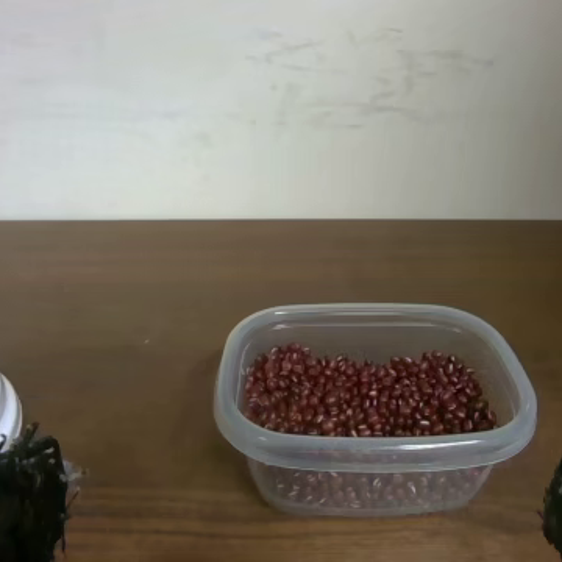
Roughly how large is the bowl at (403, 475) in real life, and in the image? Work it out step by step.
Actual size ≈ 15.6 cm
Opposite edges: (214, 410), (536, 410)
Size in pixels = 536 - 214 = 322 px
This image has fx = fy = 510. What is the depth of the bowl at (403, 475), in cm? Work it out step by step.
Distance from the camera = focal length · actual size / size in pixels = 510 · 15.6 / 322 = 24.7 cm
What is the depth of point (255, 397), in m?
0.281
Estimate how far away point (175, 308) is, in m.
0.453
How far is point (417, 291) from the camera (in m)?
0.487
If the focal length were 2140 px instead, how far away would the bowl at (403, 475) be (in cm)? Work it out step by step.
Distance from the camera = focal length · actual size / size in pixels = 2140 · 15.6 / 322 = 103.7 cm
